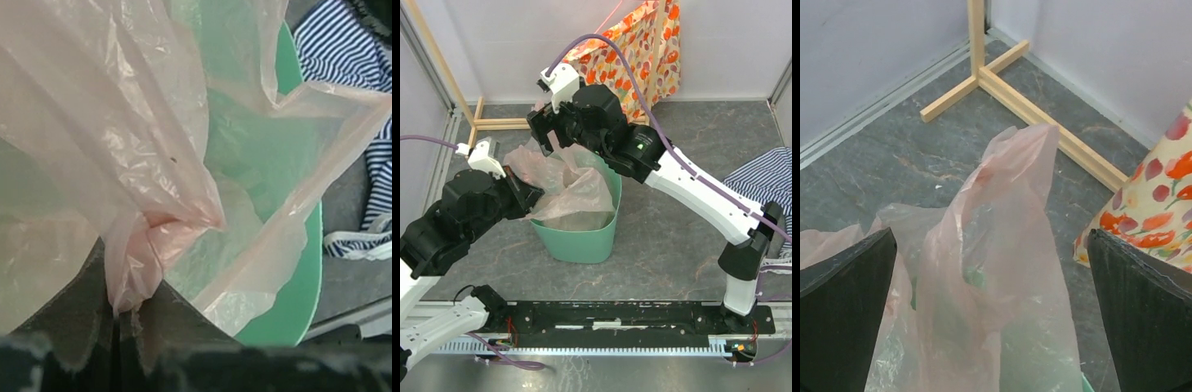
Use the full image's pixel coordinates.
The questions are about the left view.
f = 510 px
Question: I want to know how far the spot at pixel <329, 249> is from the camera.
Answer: Roughly 70.7 centimeters.

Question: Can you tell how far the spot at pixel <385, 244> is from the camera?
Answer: Around 74.8 centimeters.

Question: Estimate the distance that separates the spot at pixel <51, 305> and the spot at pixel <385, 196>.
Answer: Around 75.8 centimeters, point to point.

